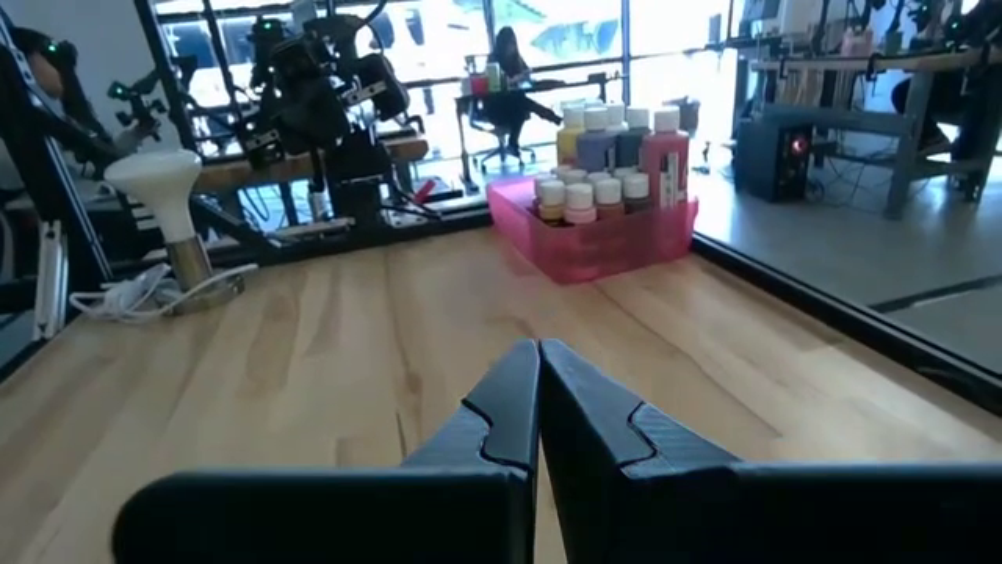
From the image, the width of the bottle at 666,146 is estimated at 0.045 m.
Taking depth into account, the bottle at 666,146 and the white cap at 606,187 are 0.077 m apart.
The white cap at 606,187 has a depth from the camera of 0.535 m.
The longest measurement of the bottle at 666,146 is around 0.104 m.
